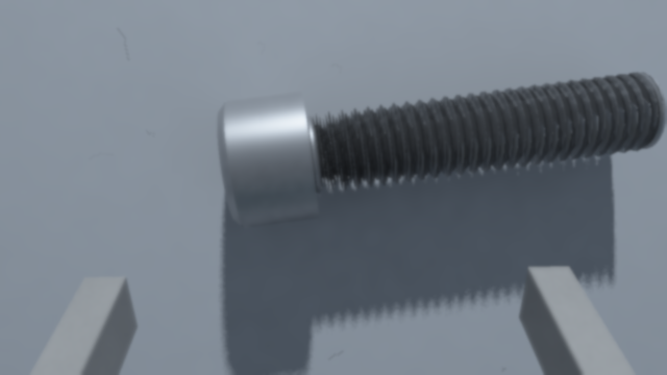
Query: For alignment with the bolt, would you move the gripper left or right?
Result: I'd say right.
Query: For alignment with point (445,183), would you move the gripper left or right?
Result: I'd say right.
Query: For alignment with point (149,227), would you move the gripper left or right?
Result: I'd say left.
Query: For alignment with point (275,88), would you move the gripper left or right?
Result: I'd say left.
